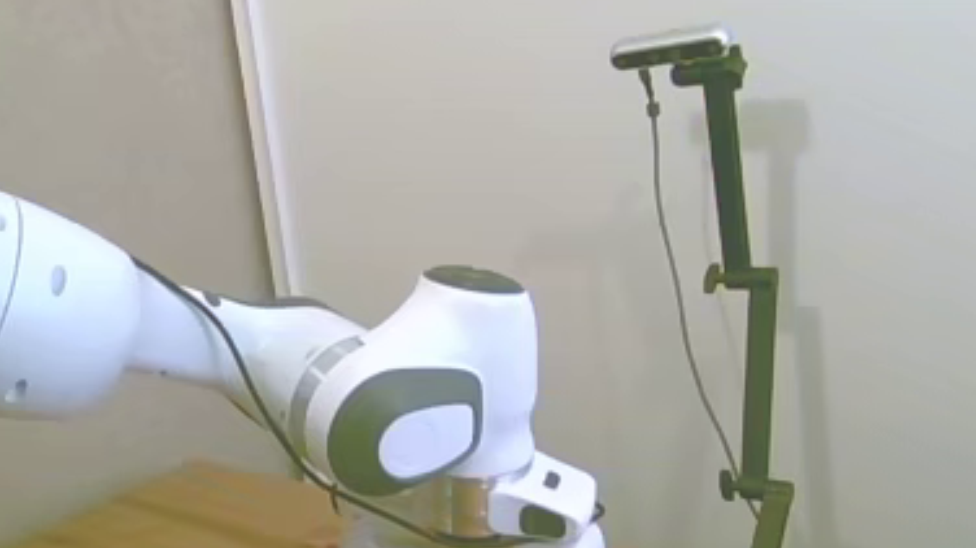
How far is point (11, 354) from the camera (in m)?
0.479
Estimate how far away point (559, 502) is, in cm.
69.7
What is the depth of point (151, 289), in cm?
62.1
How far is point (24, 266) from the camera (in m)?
0.480
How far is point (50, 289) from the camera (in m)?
0.482
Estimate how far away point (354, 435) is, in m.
0.616
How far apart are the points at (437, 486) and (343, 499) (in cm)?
10.4
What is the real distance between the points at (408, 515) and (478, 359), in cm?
15.2
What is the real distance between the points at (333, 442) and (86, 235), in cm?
19.8
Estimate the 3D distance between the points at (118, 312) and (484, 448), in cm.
28.0
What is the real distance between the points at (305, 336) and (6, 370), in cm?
23.9
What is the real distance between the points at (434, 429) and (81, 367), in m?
0.228
